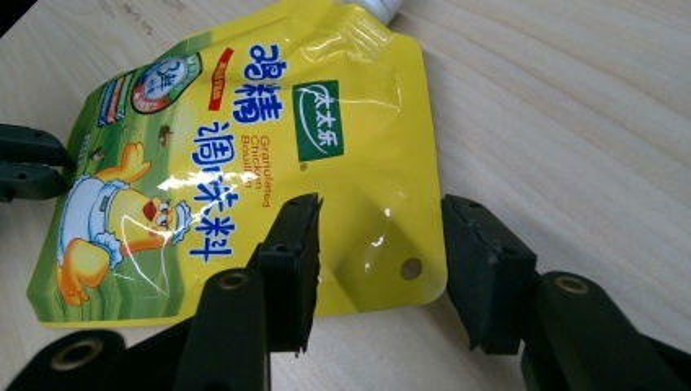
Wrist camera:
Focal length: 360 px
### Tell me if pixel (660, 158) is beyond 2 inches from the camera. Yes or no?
yes

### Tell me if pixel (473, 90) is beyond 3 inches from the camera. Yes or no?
yes

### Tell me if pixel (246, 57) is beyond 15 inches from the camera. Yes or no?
no

